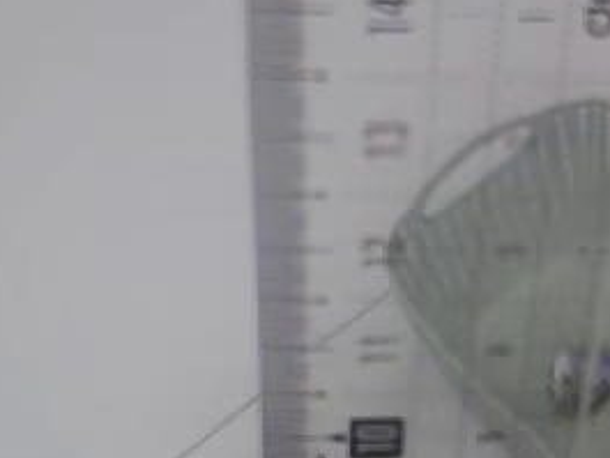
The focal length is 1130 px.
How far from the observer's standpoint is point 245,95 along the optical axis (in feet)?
2.464

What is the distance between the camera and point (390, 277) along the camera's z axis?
9.5 cm

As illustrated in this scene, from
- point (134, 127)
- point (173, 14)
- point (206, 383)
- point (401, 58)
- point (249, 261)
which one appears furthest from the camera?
point (173, 14)

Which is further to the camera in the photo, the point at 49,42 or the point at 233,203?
the point at 49,42

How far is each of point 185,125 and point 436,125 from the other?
0.669 m

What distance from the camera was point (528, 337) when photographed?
9.9 cm

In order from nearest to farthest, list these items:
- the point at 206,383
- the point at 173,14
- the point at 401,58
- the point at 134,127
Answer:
1. the point at 401,58
2. the point at 206,383
3. the point at 134,127
4. the point at 173,14

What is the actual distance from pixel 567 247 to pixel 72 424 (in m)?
0.561

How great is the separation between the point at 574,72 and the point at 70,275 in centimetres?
63.1

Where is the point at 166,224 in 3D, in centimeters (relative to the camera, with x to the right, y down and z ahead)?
(-8.4, -0.3, 69.9)

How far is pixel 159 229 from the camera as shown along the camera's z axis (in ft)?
2.293

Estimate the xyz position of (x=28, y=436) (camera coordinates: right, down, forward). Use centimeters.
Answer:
(-15.0, 11.4, 63.0)

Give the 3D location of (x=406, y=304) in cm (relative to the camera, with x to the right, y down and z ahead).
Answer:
(0.9, 0.6, 9.6)

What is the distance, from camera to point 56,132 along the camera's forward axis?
2.552ft

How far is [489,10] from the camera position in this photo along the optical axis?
0.083 m

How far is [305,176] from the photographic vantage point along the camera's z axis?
0.299 ft

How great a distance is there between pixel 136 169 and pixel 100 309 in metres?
0.107

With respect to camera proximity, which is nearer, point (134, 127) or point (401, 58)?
point (401, 58)

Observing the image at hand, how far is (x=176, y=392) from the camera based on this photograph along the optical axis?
2.038 feet

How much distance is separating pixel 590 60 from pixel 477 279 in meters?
0.021

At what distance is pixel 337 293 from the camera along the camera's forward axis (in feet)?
0.314

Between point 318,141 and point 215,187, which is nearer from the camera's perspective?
point 318,141
